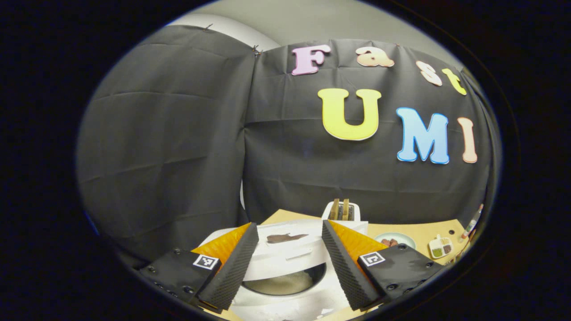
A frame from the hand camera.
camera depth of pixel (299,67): 817 mm
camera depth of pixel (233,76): 841 mm
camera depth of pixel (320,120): 754 mm
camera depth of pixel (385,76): 530 mm
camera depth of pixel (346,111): 689 mm
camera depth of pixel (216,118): 802 mm
